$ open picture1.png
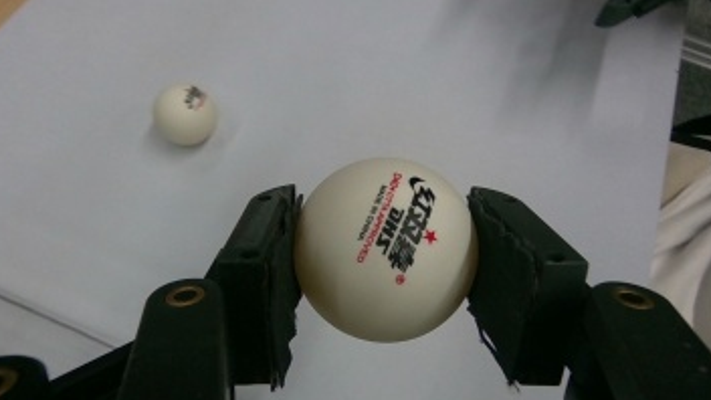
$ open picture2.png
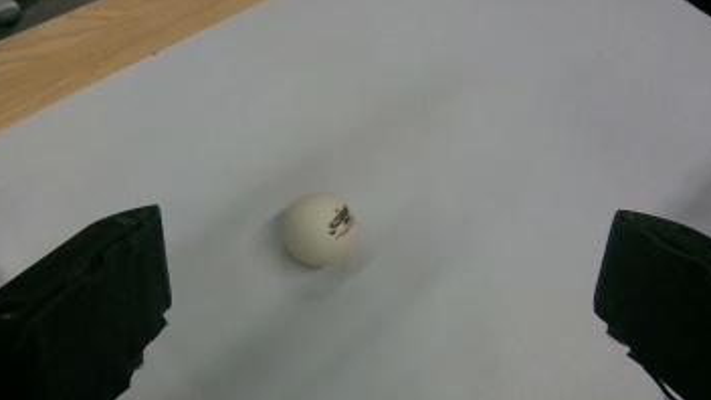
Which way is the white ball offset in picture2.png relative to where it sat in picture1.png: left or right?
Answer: right
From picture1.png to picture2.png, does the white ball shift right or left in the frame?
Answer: right
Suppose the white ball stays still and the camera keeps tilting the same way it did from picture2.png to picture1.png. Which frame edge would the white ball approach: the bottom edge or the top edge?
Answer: the top edge
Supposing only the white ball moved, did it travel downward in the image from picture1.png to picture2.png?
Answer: yes
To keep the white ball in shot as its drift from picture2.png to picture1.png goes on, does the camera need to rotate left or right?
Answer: left
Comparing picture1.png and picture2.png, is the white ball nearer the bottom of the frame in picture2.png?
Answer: yes
